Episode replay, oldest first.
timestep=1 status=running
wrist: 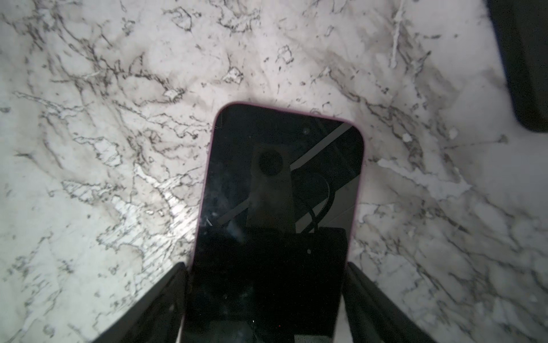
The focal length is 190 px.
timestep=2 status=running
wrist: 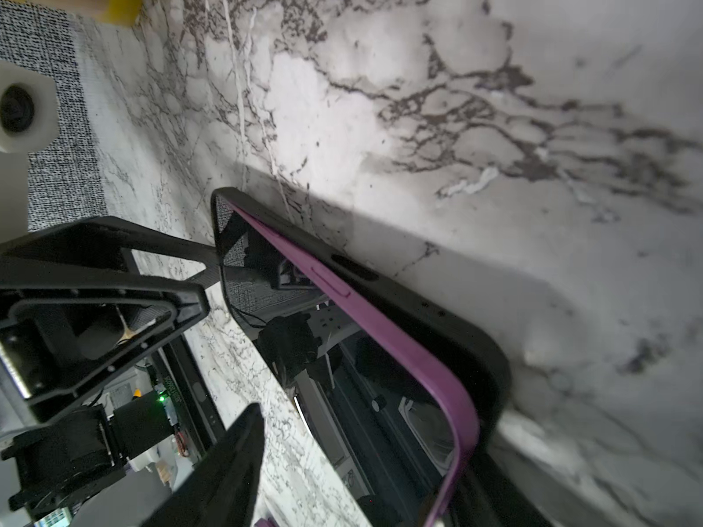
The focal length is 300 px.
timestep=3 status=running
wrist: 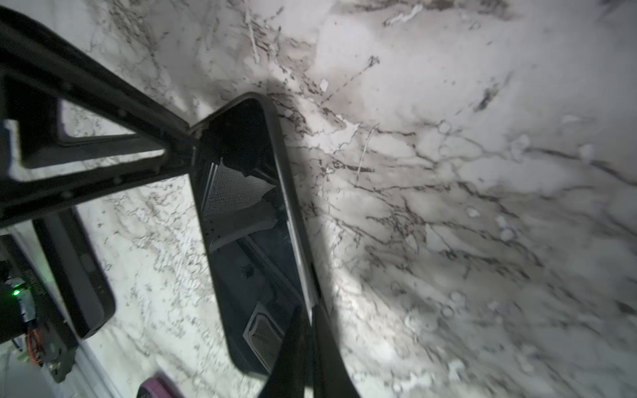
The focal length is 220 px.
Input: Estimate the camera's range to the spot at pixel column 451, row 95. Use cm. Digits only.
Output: 9.4
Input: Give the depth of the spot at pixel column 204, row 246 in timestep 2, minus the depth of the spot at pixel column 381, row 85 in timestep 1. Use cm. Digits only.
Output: 7.6
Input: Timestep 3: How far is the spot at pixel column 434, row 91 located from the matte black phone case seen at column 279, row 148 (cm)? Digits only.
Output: 7.5
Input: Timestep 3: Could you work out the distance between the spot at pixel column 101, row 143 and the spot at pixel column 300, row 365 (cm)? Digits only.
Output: 15.4
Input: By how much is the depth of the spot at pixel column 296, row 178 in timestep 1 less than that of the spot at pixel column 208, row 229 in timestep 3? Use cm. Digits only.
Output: 4.2
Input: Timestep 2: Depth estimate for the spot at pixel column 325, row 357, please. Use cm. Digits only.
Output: 11.7
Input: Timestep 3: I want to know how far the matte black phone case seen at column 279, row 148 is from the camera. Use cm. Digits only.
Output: 11.5
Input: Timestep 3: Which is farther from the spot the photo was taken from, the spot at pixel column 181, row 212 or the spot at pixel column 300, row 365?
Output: spot at pixel column 181, row 212
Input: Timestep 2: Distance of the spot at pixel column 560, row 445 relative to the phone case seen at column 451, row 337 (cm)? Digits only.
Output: 3.6
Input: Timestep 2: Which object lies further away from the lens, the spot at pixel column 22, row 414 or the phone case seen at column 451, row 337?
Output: spot at pixel column 22, row 414
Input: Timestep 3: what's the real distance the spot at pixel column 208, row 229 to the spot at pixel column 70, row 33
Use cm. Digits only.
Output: 23.6
